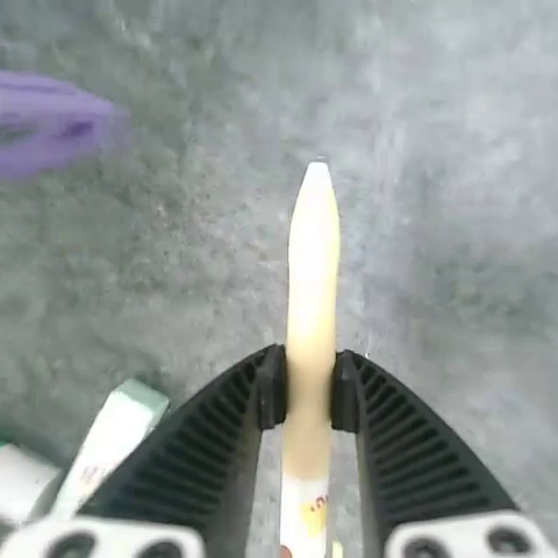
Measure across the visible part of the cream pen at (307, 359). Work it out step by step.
Physical size ~ 1.2 cm
Endpoints: (287, 359), (334, 360)
Size in the image = sqrt((334 - 287)**2 + (360 - 359)**2) = 47 px
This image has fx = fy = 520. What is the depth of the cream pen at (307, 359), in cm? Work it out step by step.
Depth = focal length * physical size / size in the image = 520 * 1.2 / 47 = 13.3 cm
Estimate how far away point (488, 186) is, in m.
0.174
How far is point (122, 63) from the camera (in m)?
0.169
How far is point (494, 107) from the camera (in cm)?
17.1
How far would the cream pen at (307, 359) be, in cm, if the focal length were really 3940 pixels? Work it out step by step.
Depth = focal length * physical size / size in the image = 3940 * 1.2 / 47 = 100.6 cm
